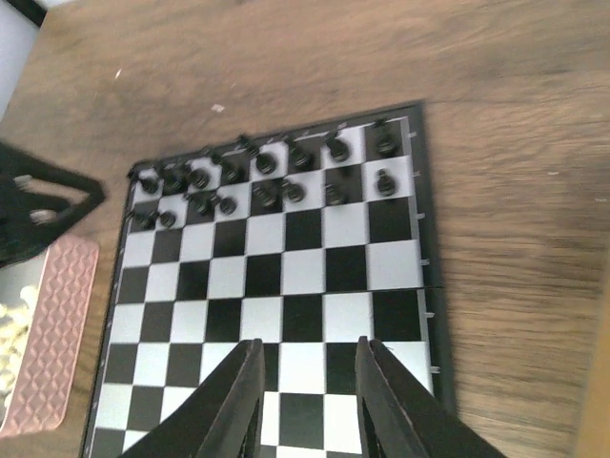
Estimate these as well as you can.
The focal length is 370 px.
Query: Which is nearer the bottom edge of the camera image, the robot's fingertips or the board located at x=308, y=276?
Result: The robot's fingertips are nearer the bottom of the camera image than the board located at x=308, y=276.
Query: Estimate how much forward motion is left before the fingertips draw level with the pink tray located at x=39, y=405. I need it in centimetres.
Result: 13.9 cm forward.
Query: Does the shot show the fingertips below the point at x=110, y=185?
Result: Yes.
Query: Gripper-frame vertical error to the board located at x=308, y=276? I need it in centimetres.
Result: You'd move 7.1 cm down.
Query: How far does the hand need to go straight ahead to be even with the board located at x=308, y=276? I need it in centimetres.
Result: Around 15.3 cm to go.
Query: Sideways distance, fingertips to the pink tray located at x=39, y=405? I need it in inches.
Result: 8.7 in to the left, roughly.
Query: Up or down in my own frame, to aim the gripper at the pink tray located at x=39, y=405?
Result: Move down.
